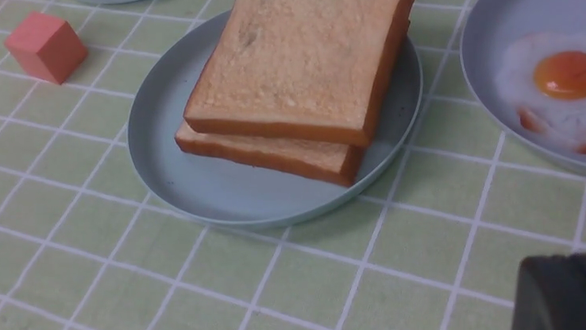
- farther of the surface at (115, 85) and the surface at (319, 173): the surface at (115, 85)
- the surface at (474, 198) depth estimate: 39 cm
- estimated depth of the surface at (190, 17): 54 cm
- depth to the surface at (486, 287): 35 cm
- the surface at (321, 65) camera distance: 40 cm
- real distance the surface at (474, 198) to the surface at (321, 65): 11 cm
